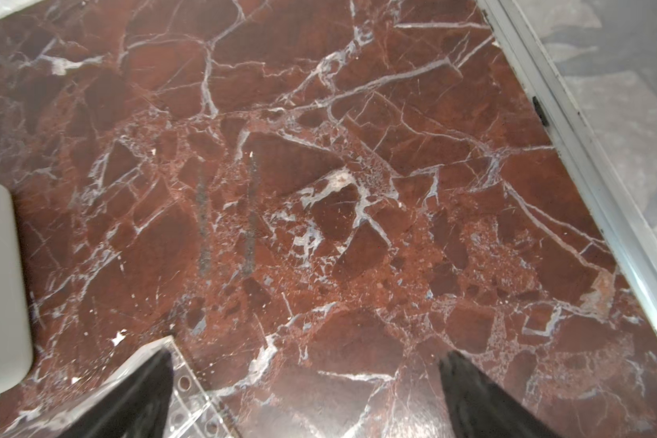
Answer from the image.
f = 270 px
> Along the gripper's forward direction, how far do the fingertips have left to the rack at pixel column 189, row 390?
Something like 7.4cm.
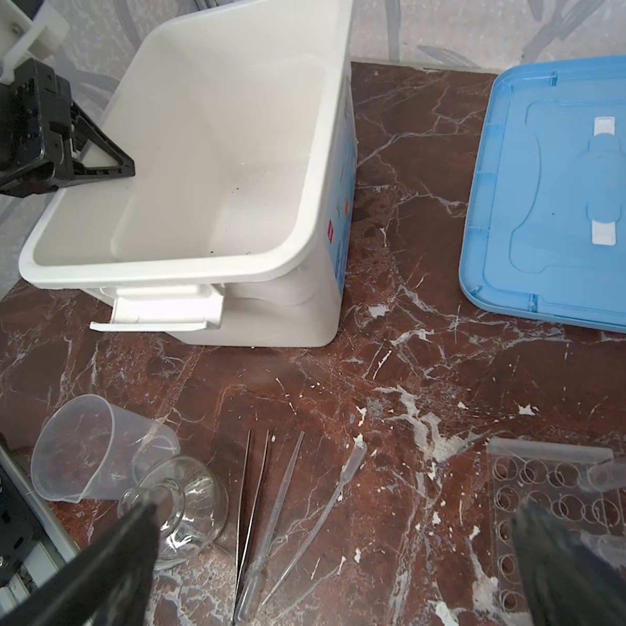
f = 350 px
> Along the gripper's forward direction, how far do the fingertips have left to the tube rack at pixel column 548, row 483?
Something like 12.0cm.
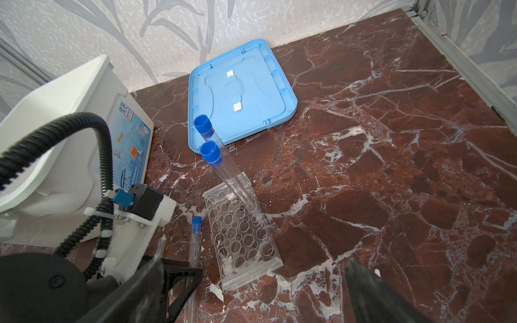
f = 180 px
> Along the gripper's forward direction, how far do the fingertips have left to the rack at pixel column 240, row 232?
Something like 14.3cm.
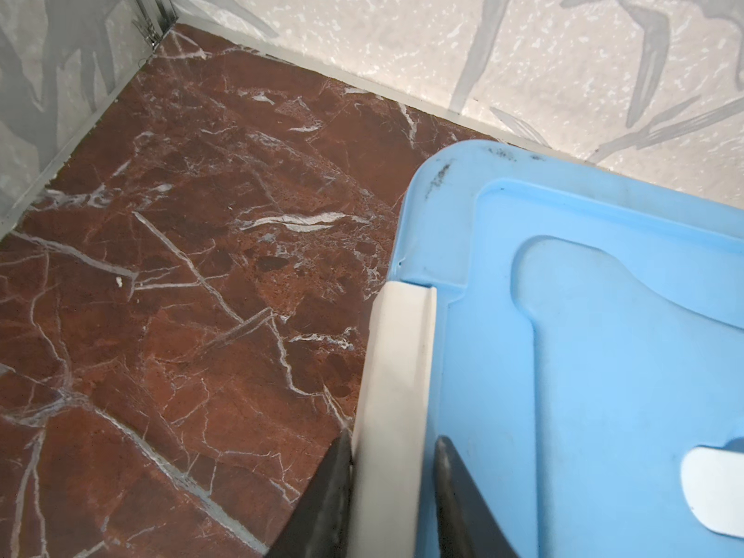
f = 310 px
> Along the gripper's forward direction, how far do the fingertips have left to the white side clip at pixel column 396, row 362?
Something like 1.7cm.
